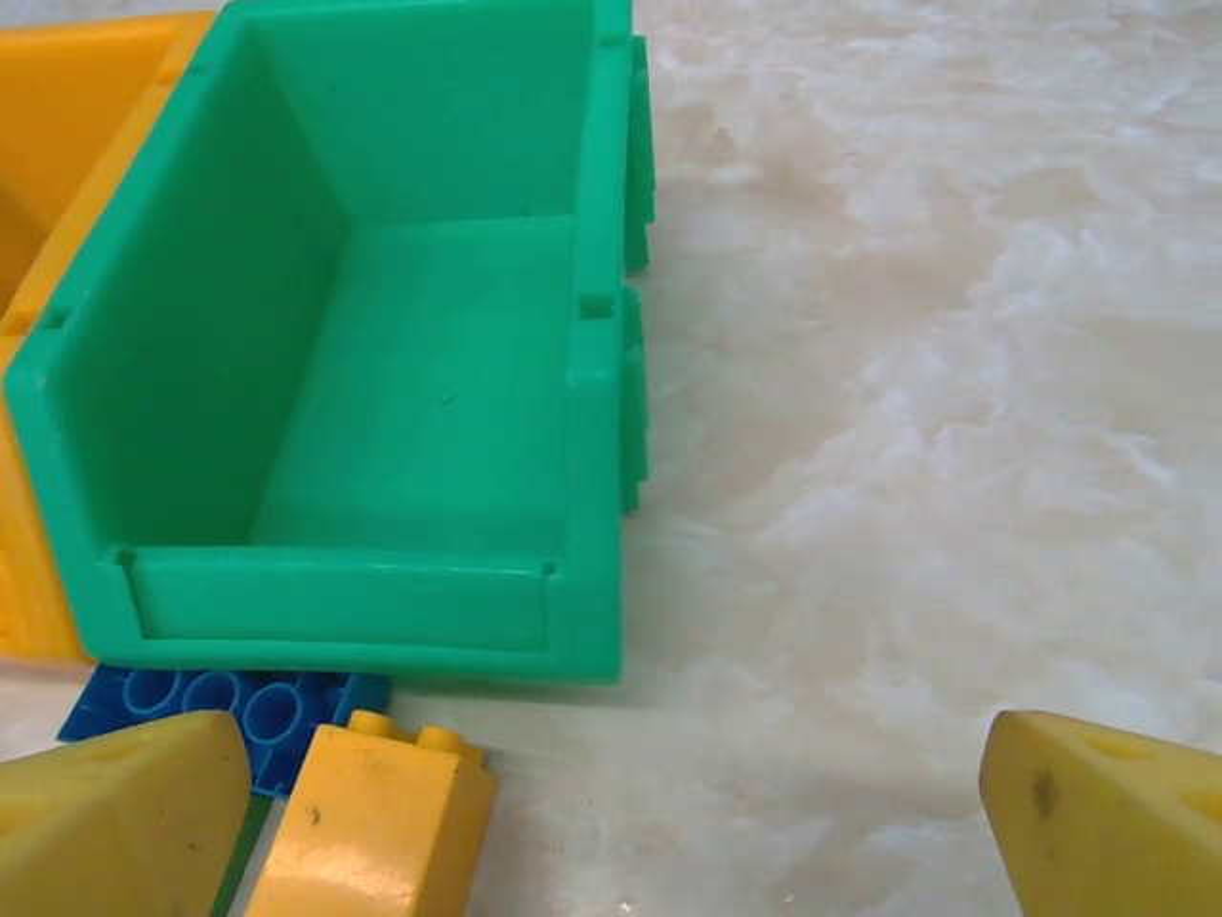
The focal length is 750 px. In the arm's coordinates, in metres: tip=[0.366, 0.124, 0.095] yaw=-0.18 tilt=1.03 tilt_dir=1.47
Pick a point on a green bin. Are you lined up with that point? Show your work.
Green bin: at (115, 383)
Where the gripper would land if lowered vertically: (665, 837)
Error right in the image ≈ -0.112 m
Error up in the image ≈ 0.084 m
Image right, in the arm's axes = (cos(yaw), sin(yaw)) = (cos(-0.18), sin(-0.18)) = (0.984, -0.179)
Image up, in the arm's axes = (-sin(yaw), cos(yaw)) = (0.179, 0.984)
Move = error right × image right + error up × image up = -0.112 × (0.984, -0.179) + 0.084 × (0.179, 0.984) = (-0.095, 0.103) m
Target = tip + move = (0.366, 0.124) + (-0.095, 0.103) = (0.271, 0.227) m
Distance to move = √((-0.095)² + 0.103²) = 0.140 m
Lined up (within 0.02 m)? 0.140 ≥ 0.02, so no
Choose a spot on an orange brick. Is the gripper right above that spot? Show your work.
Orange brick: at (373, 831)
Where the gripper would land if lowered vertically: (665, 837)
Error right in the image ≈ -0.055 m
Error up in the image ≈ -0.002 m
Image right, in the arm's axes = (cos(yaw), sin(yaw)) = (cos(-0.18), sin(-0.18)) = (0.984, -0.179)
Image up, in the arm's axes = (-sin(yaw), cos(yaw)) = (0.179, 0.984)
Move = error right × image right + error up × image up = -0.055 × (0.984, -0.179) + (-0.002) × (0.179, 0.984) = (-0.054, 0.008) m
Target = tip + move = (0.366, 0.124) + (-0.054, 0.008) = (0.312, 0.132) m
Distance to move = √((-0.054)² + 0.008²) = 0.055 m
Lined up (within 0.02 m)? 0.055 ≥ 0.02, so no
